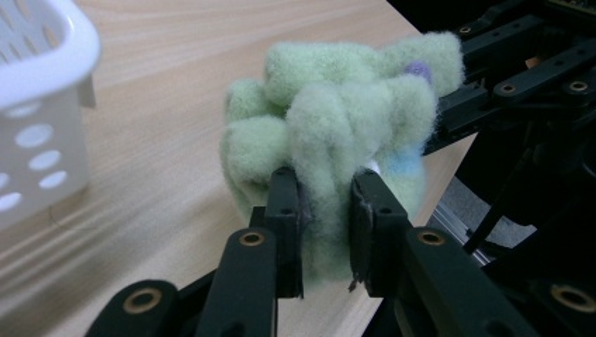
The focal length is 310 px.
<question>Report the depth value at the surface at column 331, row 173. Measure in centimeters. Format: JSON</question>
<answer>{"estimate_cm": 9.3}</answer>
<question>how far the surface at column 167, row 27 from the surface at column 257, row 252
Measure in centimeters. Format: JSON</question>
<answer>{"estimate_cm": 20.2}</answer>
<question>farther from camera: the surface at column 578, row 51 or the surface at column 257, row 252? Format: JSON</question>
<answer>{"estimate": "surface at column 578, row 51"}</answer>
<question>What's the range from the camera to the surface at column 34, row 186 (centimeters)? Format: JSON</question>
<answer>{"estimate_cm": 10.7}</answer>
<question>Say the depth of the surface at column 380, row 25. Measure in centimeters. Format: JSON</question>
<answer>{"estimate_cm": 35.7}</answer>
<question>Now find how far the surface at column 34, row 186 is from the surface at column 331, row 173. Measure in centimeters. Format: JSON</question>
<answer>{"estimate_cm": 10.4}</answer>
